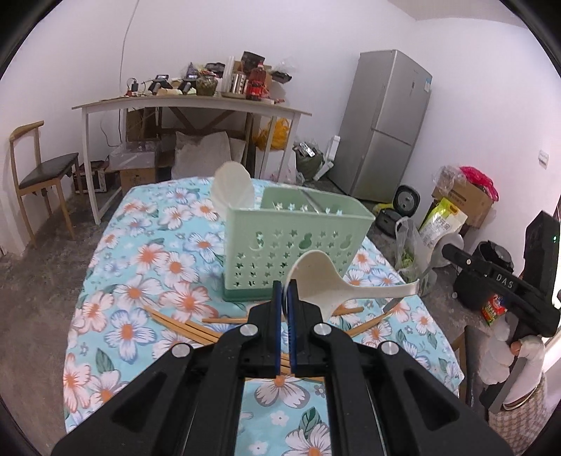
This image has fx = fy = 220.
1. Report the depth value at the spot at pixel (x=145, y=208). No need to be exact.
Looks like 15 inches.
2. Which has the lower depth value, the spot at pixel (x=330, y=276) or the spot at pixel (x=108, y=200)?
Looks like the spot at pixel (x=330, y=276).
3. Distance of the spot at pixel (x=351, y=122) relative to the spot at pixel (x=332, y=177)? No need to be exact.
The distance is about 27 inches.
